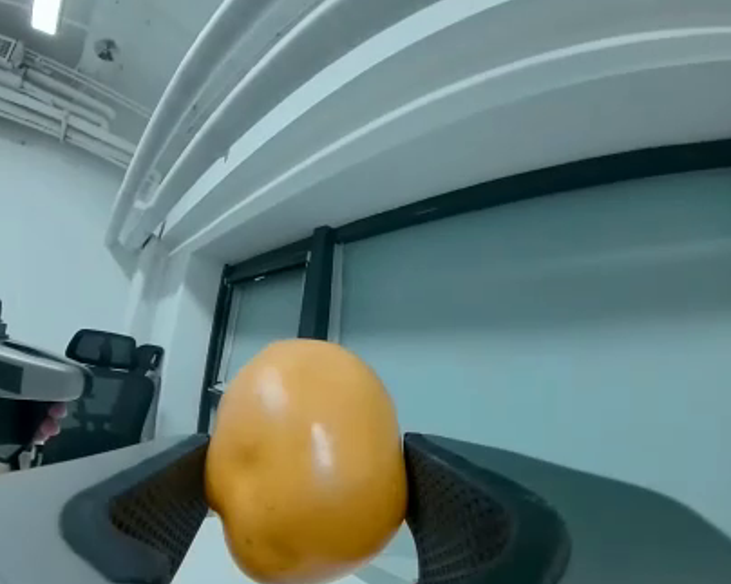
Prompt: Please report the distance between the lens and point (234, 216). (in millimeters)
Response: 1304 mm.

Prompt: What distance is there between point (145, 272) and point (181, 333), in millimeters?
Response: 816 mm.

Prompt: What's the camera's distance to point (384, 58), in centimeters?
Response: 69.1 cm.

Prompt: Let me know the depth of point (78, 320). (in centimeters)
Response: 155.0 cm.

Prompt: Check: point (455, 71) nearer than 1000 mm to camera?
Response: Yes.

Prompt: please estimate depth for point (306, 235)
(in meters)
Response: 1.328 m.

